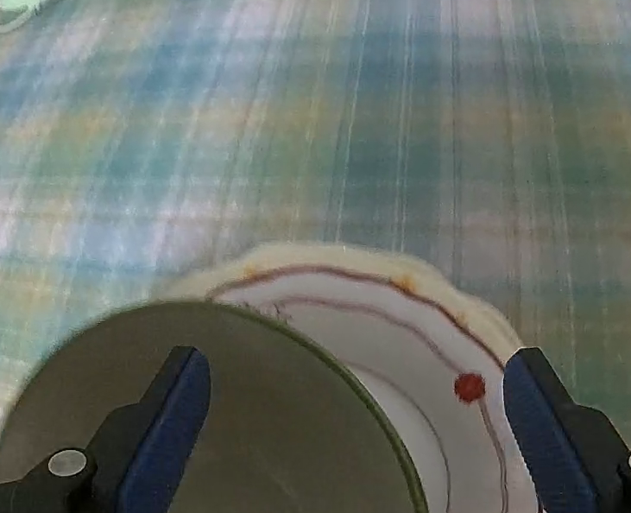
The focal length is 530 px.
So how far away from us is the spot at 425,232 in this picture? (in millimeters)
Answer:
The spot at 425,232 sits about 276 millimeters away.
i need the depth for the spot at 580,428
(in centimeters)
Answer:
Looks like 8.1 centimeters.
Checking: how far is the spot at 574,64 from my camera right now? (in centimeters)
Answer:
30.4 centimeters or so.
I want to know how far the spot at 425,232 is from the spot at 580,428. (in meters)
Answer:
0.200 meters or so.
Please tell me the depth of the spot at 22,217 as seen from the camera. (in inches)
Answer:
Approximately 13.3 inches.
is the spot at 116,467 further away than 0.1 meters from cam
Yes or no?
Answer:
no
